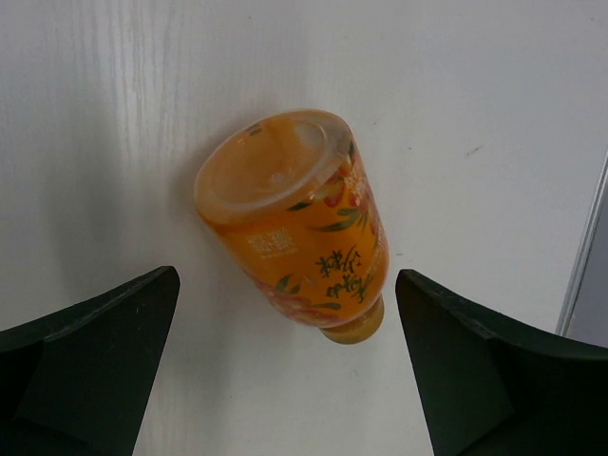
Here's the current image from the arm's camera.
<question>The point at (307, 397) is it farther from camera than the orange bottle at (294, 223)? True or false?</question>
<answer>true</answer>
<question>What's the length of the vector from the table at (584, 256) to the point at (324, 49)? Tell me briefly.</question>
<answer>Best guess: 36.8 cm.</answer>
